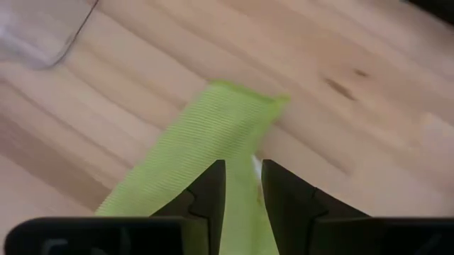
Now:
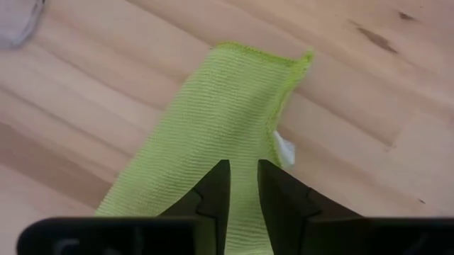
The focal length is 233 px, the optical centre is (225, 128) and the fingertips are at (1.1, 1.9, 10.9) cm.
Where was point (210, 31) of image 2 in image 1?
[207, 70]
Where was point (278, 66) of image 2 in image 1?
[261, 103]
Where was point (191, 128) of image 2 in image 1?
[186, 147]
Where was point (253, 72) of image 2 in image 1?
[240, 105]
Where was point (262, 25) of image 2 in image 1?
[250, 69]
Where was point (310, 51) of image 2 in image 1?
[286, 93]
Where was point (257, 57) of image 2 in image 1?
[244, 94]
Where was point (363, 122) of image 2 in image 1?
[327, 153]
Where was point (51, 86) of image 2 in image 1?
[71, 102]
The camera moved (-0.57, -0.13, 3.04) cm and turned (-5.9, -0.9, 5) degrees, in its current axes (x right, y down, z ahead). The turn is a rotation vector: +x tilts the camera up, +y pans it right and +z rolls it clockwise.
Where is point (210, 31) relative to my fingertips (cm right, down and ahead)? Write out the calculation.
Match in image 1: (207, 70)
Lens distortion: small
Corrected for the turn = (207, 70) rotated by (5.9, 0.9, -5) degrees = (204, 46)
Disparity in y = 46 - 31 = 15 px
Pixels from centre = 46 - 128 = -82 px
Depth = (focal length * move down - pixels from centre * move ahead) / disparity = (233 * (-0.13) - (-82) * 3.04) / 15 = (-30.29 - (-249.28)) / 15 = 218.99 / 15 = 14.6 cm
Right of the camera = (x - centre x) * depth / focal length = (210 - 225) * 14.6 / 233 = -0.9 cm
Down from the camera = (y - centre y) * depth / focal length = (31 - 128) * 14.6 / 233 = -6.1 cm
From the fingertips = (right, down, depth) - fingertips = (-0.9, -6.1, 14.6) - (1.1, 1.9, 10.9) = (-2.0, -8.0, 3.7) cm
Between the fingers? no
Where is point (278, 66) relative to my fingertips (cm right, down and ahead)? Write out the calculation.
Match in image 1: (261, 103)
Lens distortion: small
Corrected for the turn = (261, 103) rotated by (5.9, 0.9, -5) degrees = (262, 75)
Disparity in x = 262 - 278 = -16 px
Pixels from centre = 262 - 225 = 37 px
Depth = (focal length * move right - pixels from centre * move ahead) / disparity = (233 * (-0.57) - 37 * 3.04) / (-16) = (-132.81 - 112.48) / (-16) = -245.29 / (-16) = 15.3 cm
Right of the camera = (x - centre x) * depth / focal length = (278 - 225) * 15.3 / 233 = 3.5 cm
Down from the camera = (y - centre y) * depth / focal length = (66 - 128) * 15.3 / 233 = -4.1 cm
From the fingertips = (right, down, depth) - fingertips = (3.5, -4.1, 15.3) - (1.1, 1.9, 10.9) = (2.4, -6.0, 4.4) cm
Between the fingers? no
